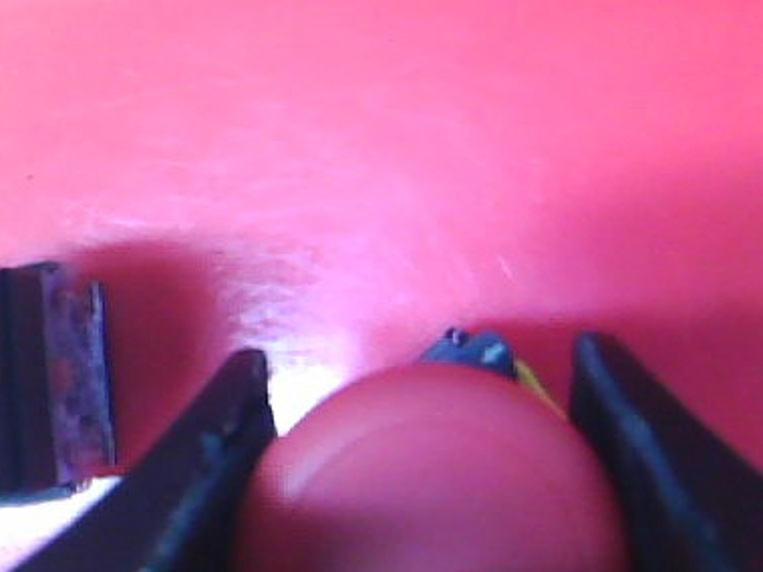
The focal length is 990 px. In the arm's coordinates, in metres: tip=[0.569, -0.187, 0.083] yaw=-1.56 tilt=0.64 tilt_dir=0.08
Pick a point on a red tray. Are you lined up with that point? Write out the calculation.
Red tray: pixel (373, 27)
Going straight down, the gripper lands at: (439, 422)
Error right in the picture ≈ -0.012 m
Error up in the picture ≈ 0.070 m
Picture right, in the arm's axes = (cos(yaw), sin(yaw)) = (cos(-1.56), sin(-1.56)) = (0.011, -1.000)
Picture up, in the arm's axes = (-sin(yaw), cos(yaw)) = (1.000, 0.011)
Move = error right · picture right + error up · picture up = -0.012 · (0.011, -1.000) + 0.070 · (1.000, 0.011) = (0.070, 0.013) m
New position = tip + move = (0.569, -0.187) + (0.070, 0.013) = (0.639, -0.174) m
Distance to move = √(0.070² + 0.013²) = 0.071 m
Lined up (within 0.02 m)? 0.071 ≥ 0.02, so no
